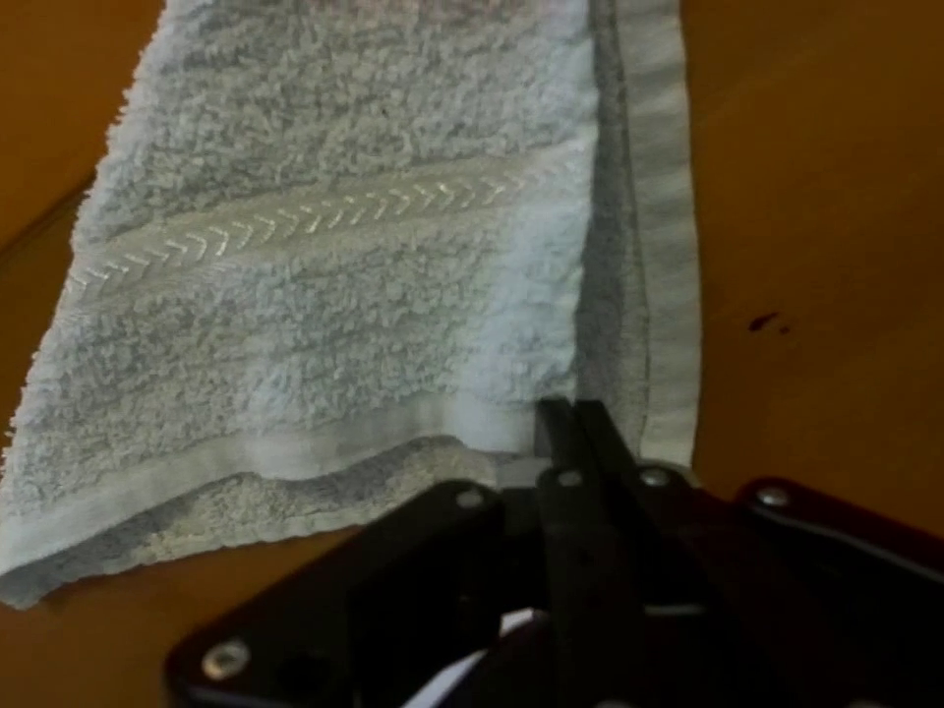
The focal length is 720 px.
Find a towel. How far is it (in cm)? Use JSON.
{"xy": [385, 227], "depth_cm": 18.4}
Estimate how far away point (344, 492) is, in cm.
21.8
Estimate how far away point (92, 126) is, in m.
0.180
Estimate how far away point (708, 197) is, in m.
0.184
